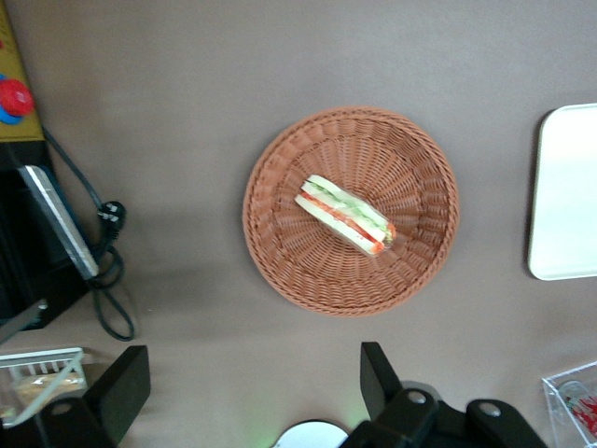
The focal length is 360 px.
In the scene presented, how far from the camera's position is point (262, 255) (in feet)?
1.667

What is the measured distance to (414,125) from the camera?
461mm

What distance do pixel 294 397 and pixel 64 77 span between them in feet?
1.973

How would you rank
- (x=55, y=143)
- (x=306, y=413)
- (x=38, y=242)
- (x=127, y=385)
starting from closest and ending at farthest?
(x=127, y=385) → (x=38, y=242) → (x=55, y=143) → (x=306, y=413)

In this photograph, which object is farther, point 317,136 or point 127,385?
point 317,136

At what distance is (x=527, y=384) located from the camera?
0.633m

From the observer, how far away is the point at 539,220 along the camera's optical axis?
551 mm

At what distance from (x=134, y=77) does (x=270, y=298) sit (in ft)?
1.220

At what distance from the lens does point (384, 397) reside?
11.2cm

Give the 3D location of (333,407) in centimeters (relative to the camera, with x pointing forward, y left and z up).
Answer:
(63.7, -5.7, -31.6)

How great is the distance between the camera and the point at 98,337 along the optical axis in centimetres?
59.1

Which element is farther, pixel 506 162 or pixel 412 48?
pixel 506 162

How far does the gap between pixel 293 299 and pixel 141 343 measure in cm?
28.0

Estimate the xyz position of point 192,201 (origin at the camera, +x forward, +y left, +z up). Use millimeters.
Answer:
(533, 160, 41)

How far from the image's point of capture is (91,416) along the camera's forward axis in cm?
10.0

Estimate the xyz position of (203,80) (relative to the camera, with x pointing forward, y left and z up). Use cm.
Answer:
(48.9, 13.2, 20.1)

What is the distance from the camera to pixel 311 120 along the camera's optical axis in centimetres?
45.6

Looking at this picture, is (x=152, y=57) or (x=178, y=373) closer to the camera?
(x=152, y=57)

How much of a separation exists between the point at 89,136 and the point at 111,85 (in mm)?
79

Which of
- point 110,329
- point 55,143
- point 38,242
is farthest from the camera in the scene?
point 110,329

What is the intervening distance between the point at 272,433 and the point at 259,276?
0.305 metres

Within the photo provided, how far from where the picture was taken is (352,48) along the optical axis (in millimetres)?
482

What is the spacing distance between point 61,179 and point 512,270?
70.0 centimetres
